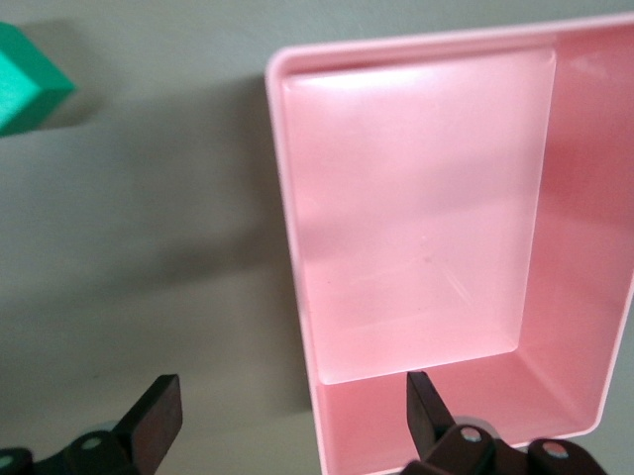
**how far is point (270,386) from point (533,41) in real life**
14.3 in

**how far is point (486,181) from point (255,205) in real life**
7.8 in

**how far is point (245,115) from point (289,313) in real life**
7.0 in

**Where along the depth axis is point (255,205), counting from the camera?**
12.3 in

